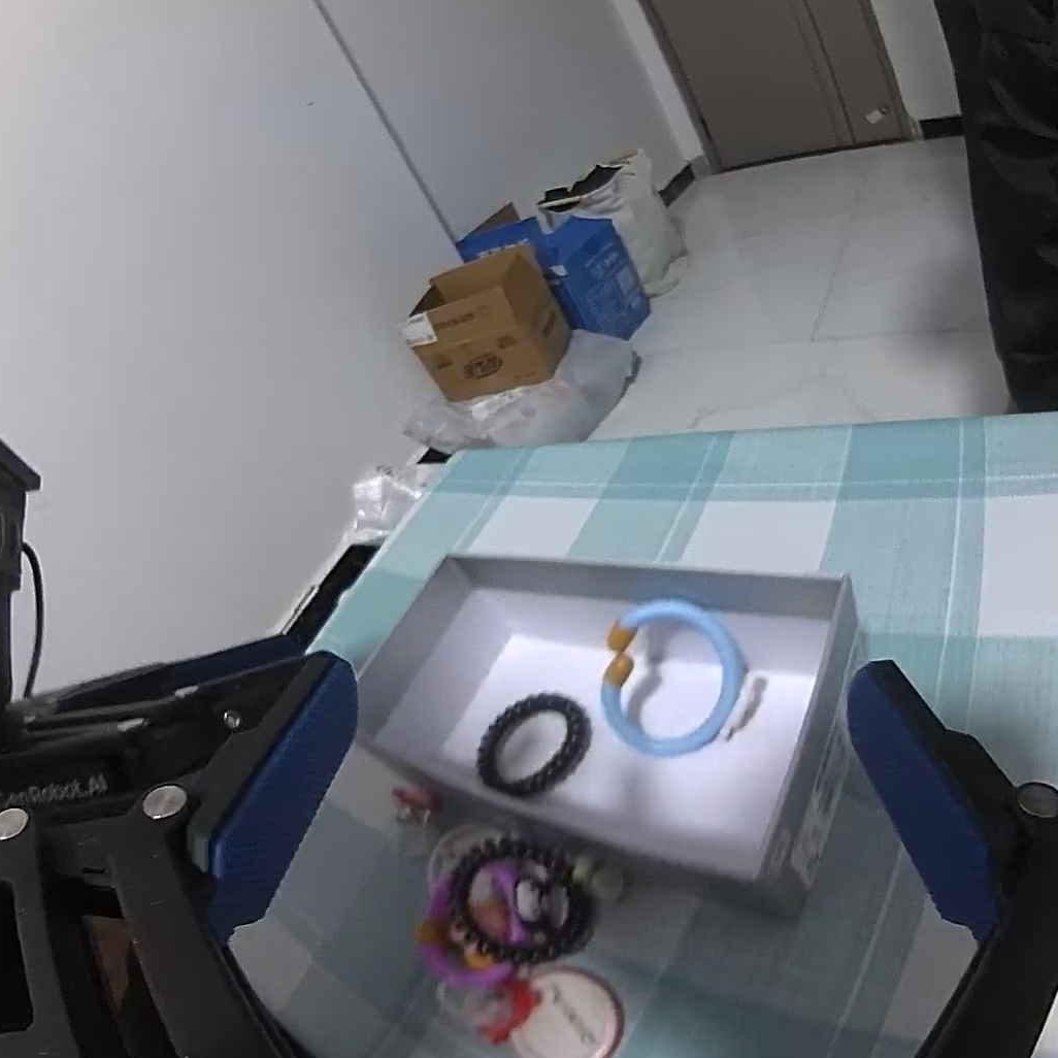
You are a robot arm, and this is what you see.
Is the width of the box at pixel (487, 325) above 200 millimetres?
yes
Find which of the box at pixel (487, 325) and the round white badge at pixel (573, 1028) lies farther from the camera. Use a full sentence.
Depth comparison of the box at pixel (487, 325) and the round white badge at pixel (573, 1028): the farther is the box.
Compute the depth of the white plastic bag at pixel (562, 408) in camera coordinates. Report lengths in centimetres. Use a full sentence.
Along the camera's viewing axis, the white plastic bag at pixel (562, 408) is 117.2 centimetres out.
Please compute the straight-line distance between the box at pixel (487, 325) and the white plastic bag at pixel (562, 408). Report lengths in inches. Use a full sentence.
The white plastic bag at pixel (562, 408) lies at a distance from the box at pixel (487, 325) of about 8.3 inches.
